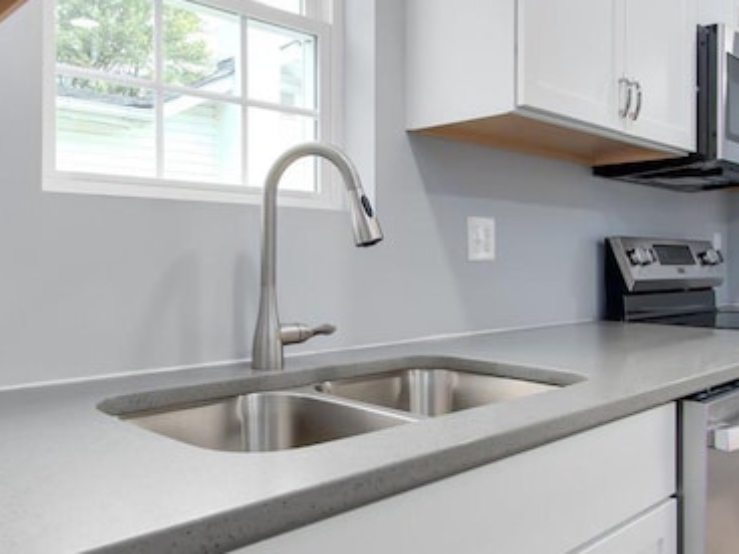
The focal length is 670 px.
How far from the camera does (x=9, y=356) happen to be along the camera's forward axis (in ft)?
3.42

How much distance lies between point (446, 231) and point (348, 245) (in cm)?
35

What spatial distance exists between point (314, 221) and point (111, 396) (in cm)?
63

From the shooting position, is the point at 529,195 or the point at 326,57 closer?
the point at 326,57

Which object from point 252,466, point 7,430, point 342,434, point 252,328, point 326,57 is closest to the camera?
point 252,466

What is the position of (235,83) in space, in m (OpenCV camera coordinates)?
(-0.30, -0.44, 1.50)

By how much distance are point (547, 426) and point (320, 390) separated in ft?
1.73

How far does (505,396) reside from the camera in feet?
4.57

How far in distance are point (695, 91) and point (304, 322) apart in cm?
149

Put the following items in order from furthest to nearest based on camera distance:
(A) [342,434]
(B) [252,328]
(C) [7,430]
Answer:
1. (B) [252,328]
2. (A) [342,434]
3. (C) [7,430]

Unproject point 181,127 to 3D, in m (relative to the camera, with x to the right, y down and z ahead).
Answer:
(-0.40, -0.32, 1.39)

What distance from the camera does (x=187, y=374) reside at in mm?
1217

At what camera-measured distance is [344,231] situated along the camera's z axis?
61.1 inches

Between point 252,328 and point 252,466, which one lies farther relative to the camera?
point 252,328

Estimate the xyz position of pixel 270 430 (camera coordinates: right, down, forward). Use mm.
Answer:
(-182, 279, 1207)

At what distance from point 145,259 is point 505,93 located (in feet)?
2.83

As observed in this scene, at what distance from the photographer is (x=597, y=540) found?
1.05 metres

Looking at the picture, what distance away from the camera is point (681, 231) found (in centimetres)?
291

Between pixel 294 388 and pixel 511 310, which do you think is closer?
pixel 294 388

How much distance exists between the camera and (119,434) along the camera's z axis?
2.62 ft

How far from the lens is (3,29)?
105 centimetres

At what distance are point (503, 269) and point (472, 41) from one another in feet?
2.23

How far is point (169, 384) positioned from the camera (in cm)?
111
